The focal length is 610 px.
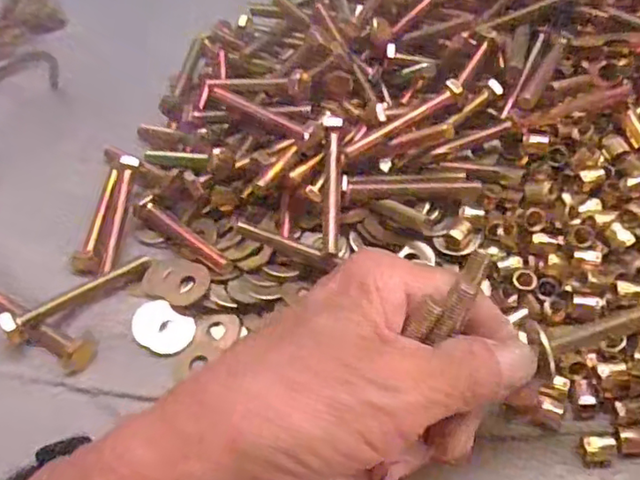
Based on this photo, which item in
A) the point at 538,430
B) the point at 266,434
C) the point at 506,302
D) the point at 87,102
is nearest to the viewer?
the point at 266,434

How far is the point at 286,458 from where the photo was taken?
0.530 ft

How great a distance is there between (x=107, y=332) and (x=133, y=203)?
2.59 inches

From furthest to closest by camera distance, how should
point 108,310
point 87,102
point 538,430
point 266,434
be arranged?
point 87,102, point 108,310, point 538,430, point 266,434

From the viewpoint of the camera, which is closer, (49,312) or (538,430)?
(538,430)

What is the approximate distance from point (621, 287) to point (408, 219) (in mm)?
94

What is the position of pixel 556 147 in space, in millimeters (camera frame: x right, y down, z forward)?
(106, -41, 266)

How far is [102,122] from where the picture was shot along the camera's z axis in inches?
15.23

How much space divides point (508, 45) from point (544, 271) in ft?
0.41

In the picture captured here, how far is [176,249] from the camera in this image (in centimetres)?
29.0

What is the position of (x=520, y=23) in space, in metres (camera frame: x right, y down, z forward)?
(0.103, -0.112, 0.307)

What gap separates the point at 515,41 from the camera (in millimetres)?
306

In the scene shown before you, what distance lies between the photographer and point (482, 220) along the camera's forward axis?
0.885 feet

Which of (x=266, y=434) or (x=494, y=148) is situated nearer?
(x=266, y=434)

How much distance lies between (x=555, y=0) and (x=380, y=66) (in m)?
0.10

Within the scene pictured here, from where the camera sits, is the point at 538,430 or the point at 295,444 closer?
the point at 295,444

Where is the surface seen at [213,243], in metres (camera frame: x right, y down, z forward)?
(-0.049, 0.002, 0.285)

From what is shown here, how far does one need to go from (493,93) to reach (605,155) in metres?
0.06

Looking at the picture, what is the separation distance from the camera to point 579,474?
21.6cm

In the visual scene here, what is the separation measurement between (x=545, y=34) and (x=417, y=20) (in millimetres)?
67

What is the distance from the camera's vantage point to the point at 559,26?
0.30 meters

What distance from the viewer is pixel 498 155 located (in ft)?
0.96

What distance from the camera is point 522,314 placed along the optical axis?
249 mm
